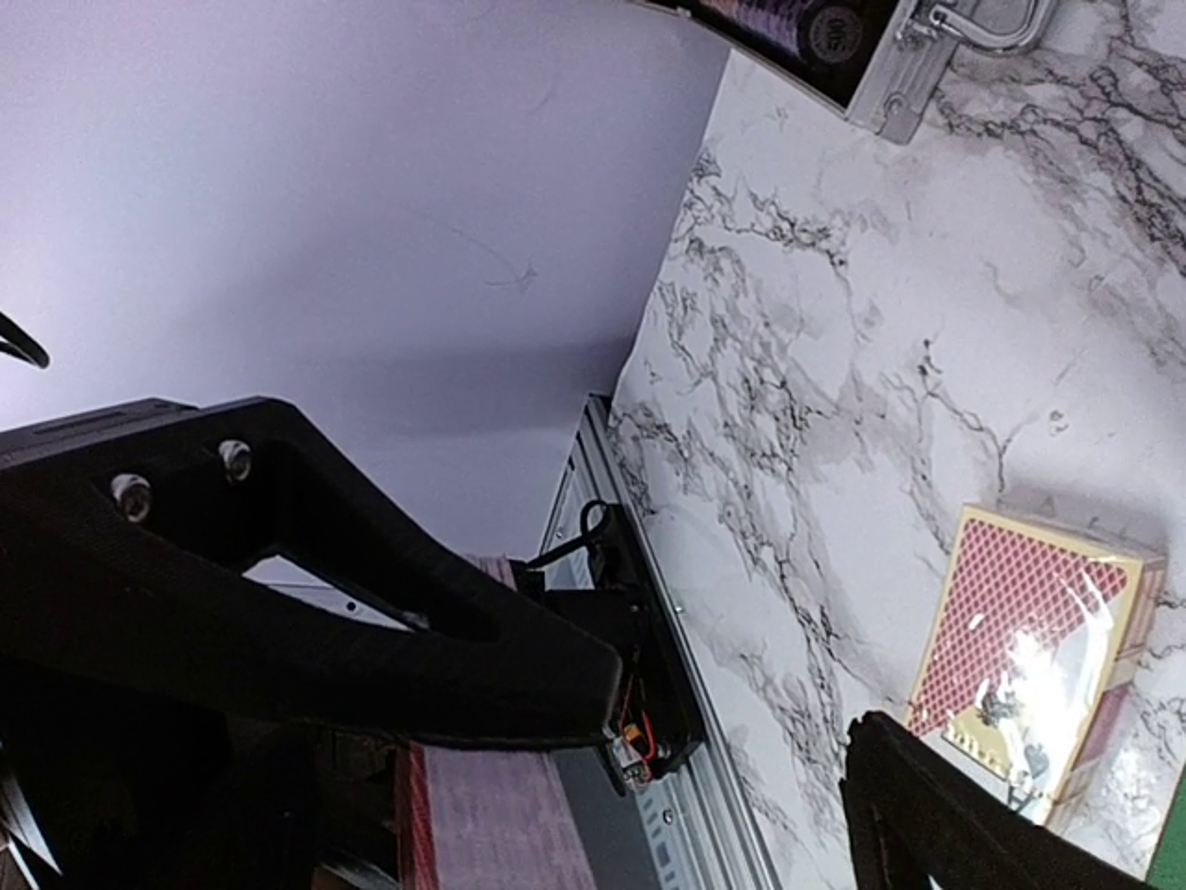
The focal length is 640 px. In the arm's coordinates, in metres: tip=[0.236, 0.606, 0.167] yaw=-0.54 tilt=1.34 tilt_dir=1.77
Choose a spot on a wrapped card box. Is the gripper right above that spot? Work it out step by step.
Wrapped card box: pixel (1029, 668)
Going straight down, the gripper lands at: (1036, 680)
Gap right in the picture ≈ -0.002 m
Gap up in the picture ≈ 0.003 m
Picture right, in the arm's axes = (cos(yaw), sin(yaw)) = (cos(-0.54), sin(-0.54)) = (0.858, -0.514)
Picture up, in the arm's axes = (-sin(yaw), cos(yaw)) = (0.514, 0.858)
Move = gap right × picture right + gap up × picture up = -0.002 × (0.858, -0.514) + 0.003 × (0.514, 0.858) = (0.000, 0.004) m
New position = tip + move = (0.236, 0.606) + (0.000, 0.004) = (0.236, 0.610) m
Distance to move = √(0.000² + 0.004²) = 0.004 m
Lined up (within 0.02 m)? 0.004 < 0.02, so yes
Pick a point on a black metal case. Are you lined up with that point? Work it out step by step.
Black metal case: pixel (871, 39)
Going straight down, the gripper lands at: (1036, 680)
Gap right in the picture ≈ 0.017 m (measured parallel to the ground, though from here the point appears left of the landing spot)
Gap up in the picture ≈ 0.220 m
Picture right, in the arm's axes = (cos(yaw), sin(yaw)) = (cos(-0.54), sin(-0.54)) = (0.858, -0.514)
Picture up, in the arm's axes = (-sin(yaw), cos(yaw)) = (0.514, 0.858)
Move = gap right × picture right + gap up × picture up = 0.017 × (0.858, -0.514) + 0.220 × (0.514, 0.858) = (0.128, 0.180) m
New position = tip + move = (0.236, 0.606) + (0.128, 0.180) = (0.364, 0.786) m
Distance to move = √(0.128² + 0.180²) = 0.221 m
Lined up (within 0.02 m)? 0.221 ≥ 0.02, so no
